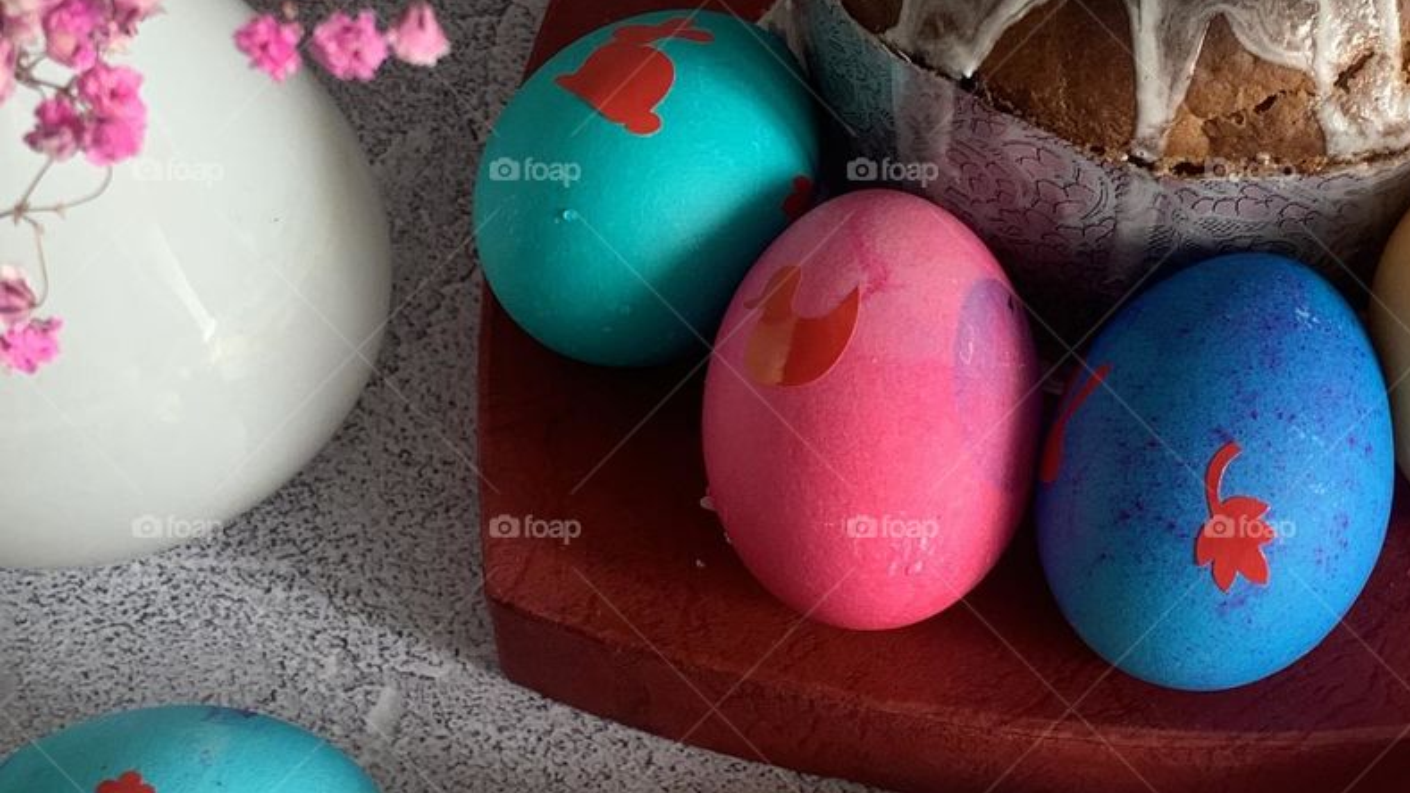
<question>distance the pink dyed egg at (x=872, y=413) and the paper baking wrapper at (x=1130, y=204)
Round it.</question>
<answer>0.05 metres</answer>
<question>What's the z-distance of the pink dyed egg at (x=872, y=413) from the camera? Round it.</question>
<answer>0.45 metres</answer>
<question>How far does the paper baking wrapper lie from the point of view of this shot? Round it.</question>
<answer>0.47 metres</answer>
<question>Depth estimate for the red flower sticker at (x=1232, y=527), please. Round it.</question>
<answer>0.45 metres</answer>
<question>Say the depth of the point at (x=599, y=402). Round it.</question>
<answer>0.50 metres</answer>
<question>Range to the point at (x=192, y=436)? Round it.</question>
<answer>0.47 metres</answer>
<question>Tell me the distance from the viewpoint to the point at (x=719, y=642). Round it.</question>
<answer>0.48 metres</answer>
<question>Camera distance of the point at (x=971, y=47)? Round it.</question>
<answer>0.46 metres</answer>
